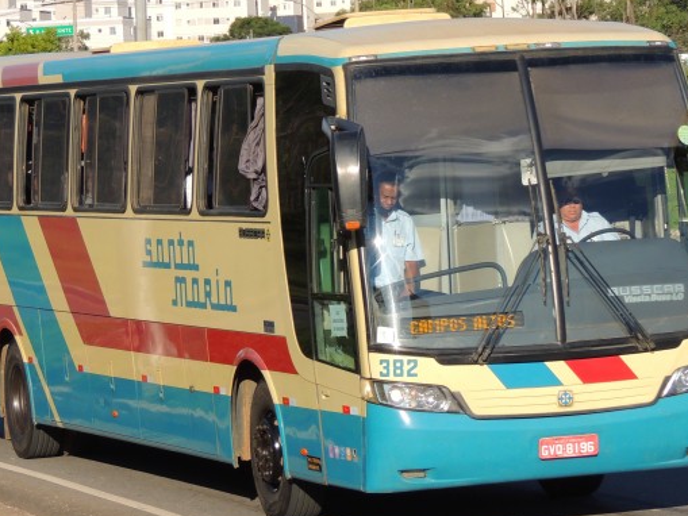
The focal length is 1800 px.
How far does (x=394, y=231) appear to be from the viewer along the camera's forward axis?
9.72 m

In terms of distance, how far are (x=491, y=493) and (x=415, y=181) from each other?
283cm

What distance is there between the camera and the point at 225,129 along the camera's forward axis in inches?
456

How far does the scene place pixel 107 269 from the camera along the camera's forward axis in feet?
42.9

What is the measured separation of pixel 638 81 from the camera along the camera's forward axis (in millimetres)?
10328

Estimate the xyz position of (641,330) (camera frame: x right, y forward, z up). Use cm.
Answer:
(162, 983, -39)

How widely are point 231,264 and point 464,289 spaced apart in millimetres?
2191

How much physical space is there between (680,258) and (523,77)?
1.35 m

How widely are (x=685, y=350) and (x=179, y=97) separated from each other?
4.06m

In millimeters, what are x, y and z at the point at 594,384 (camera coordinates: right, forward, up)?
(1350, 9724, -682)

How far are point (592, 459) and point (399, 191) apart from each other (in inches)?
70.5

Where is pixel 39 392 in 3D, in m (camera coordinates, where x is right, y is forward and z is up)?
(-2.43, 14.38, -1.07)

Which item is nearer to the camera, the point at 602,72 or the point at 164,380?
the point at 602,72

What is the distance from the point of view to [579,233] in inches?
390

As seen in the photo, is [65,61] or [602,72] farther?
[65,61]

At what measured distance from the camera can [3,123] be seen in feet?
49.2

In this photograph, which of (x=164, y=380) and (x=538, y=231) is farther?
(x=164, y=380)

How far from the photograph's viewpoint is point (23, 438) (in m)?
14.8

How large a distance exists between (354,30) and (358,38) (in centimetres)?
39

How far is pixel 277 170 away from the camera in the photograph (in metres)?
10.7

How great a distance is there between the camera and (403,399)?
9.54 metres
